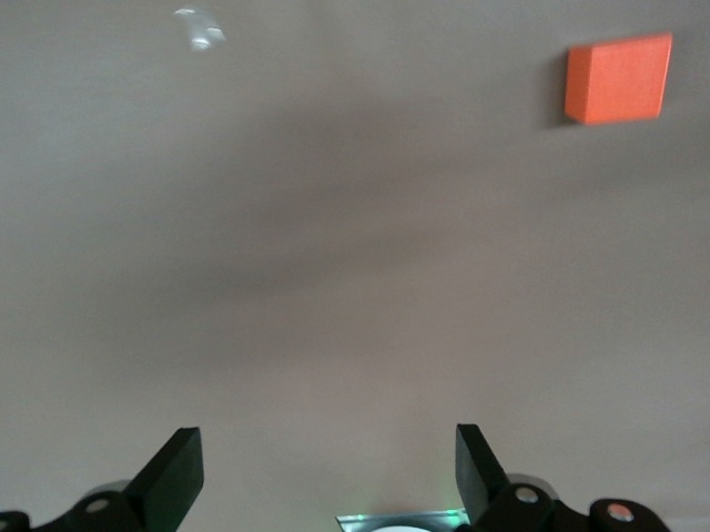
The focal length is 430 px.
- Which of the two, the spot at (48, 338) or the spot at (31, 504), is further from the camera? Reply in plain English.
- Of the spot at (48, 338) and the spot at (31, 504), the one with the larger depth is the spot at (31, 504).
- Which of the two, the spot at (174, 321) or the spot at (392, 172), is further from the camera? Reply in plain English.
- Of the spot at (174, 321) and the spot at (392, 172), the one with the larger depth is the spot at (174, 321).
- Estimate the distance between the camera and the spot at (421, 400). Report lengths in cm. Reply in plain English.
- The estimated depth of the spot at (421, 400) from the camera is 50.3 centimeters.
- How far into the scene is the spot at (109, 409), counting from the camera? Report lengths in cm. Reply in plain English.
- Relative to the camera, the spot at (109, 409) sits at a depth of 57.4 centimeters.
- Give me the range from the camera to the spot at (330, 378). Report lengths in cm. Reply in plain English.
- In camera coordinates, the spot at (330, 378) has a depth of 50.2 centimeters.
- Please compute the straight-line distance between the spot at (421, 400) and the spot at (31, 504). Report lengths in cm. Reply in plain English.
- Going straight from the spot at (421, 400) to the spot at (31, 504) covers 69.2 centimeters.
